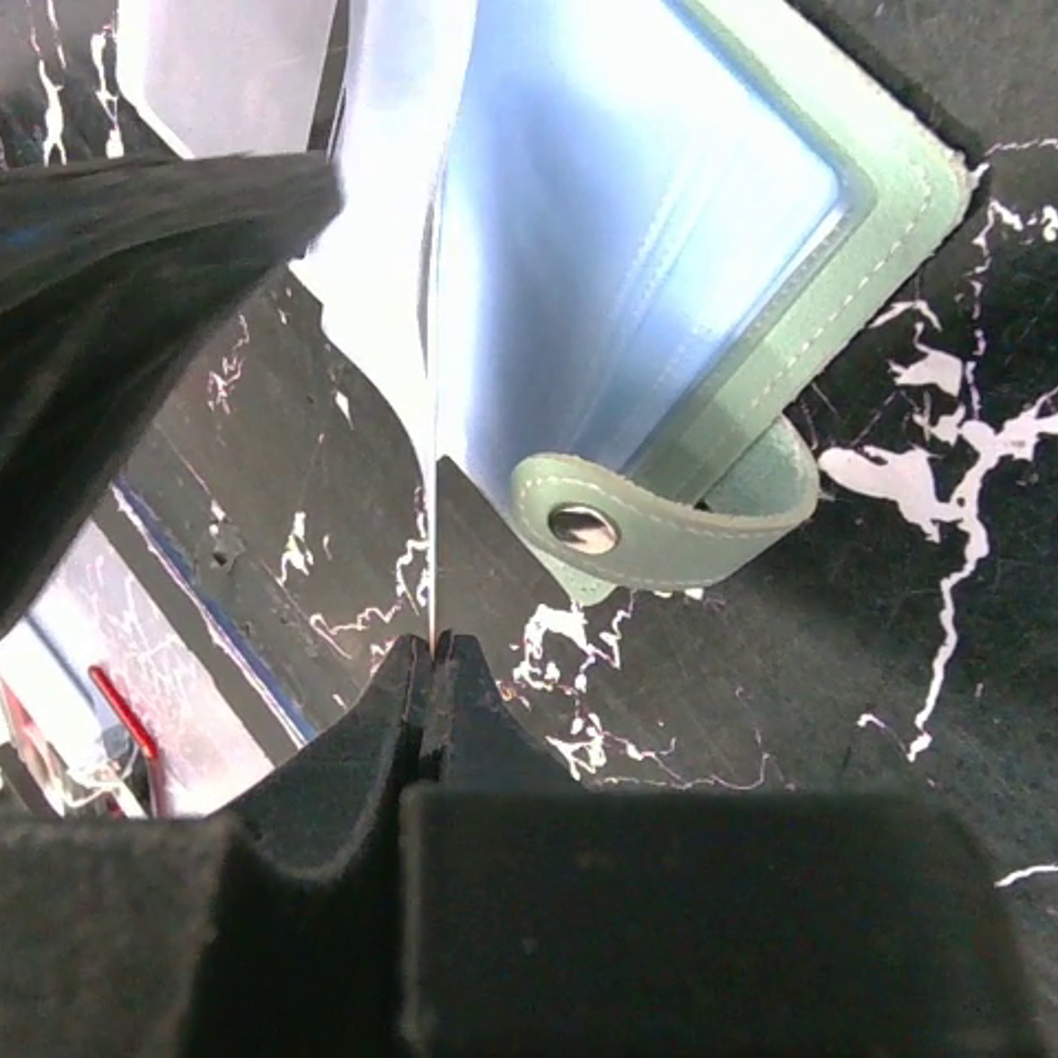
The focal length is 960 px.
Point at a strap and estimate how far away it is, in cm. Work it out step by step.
Location: (686, 545)
Edge pixels: (522, 535), (818, 489)
Size in the image = sqrt((818 - 522)**2 + (535 - 489)**2) = 300 px
Physical size ~ 4.1 cm
Depth = focal length * physical size / size in the image = 960 * 4.1 / 300 = 13.1 cm
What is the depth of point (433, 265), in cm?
16.6
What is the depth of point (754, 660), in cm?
16.3
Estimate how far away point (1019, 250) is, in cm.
10.4
